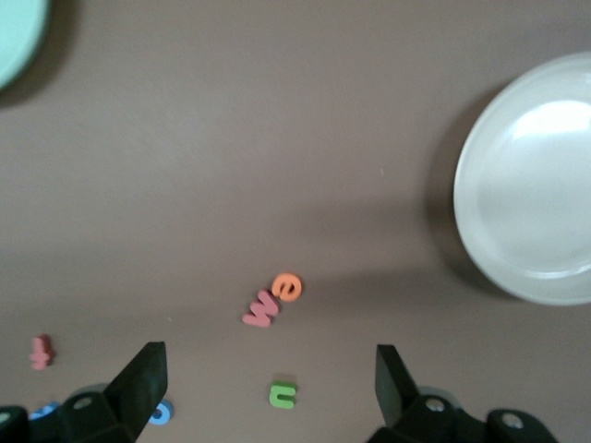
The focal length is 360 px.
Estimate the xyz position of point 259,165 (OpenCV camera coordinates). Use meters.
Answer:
(-0.033, -0.050, 0.314)

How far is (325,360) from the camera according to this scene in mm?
344

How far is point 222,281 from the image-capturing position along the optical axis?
333 millimetres

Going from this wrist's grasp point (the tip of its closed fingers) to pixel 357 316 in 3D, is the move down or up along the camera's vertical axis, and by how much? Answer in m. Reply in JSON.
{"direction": "down", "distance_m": 0.028}

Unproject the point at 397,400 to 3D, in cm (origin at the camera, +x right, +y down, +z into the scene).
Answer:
(3.3, 5.8, 11.6)

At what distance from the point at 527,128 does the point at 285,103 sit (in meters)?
0.20

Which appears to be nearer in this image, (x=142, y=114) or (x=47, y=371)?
(x=142, y=114)

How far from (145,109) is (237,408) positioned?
297 millimetres

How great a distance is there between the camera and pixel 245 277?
33.2 centimetres

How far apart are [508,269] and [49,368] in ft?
1.47

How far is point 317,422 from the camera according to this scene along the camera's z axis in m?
0.35

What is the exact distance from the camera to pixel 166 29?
0.30 m

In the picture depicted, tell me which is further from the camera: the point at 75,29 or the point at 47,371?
the point at 47,371

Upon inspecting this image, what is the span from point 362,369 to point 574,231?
0.23 meters

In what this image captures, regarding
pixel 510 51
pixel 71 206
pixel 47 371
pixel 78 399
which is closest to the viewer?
pixel 78 399

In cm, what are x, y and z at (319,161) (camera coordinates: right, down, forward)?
(1.8, -5.3, 31.2)

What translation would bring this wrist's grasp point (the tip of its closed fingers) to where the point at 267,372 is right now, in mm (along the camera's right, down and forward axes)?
(-19, 86, 183)

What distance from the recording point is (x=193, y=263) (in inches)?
13.02

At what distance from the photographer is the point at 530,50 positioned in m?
0.29

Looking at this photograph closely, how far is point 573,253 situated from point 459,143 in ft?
0.47

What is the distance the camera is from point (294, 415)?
35.5cm

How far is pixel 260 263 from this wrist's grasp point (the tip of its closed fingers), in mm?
168

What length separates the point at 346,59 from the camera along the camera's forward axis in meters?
0.30

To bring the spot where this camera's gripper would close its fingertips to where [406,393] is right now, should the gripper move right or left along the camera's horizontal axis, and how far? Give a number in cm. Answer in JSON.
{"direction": "right", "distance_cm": 4.6}

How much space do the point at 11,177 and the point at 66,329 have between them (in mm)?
152

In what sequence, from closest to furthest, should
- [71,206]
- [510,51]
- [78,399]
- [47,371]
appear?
1. [78,399]
2. [510,51]
3. [71,206]
4. [47,371]

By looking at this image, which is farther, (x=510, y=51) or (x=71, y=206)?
(x=71, y=206)
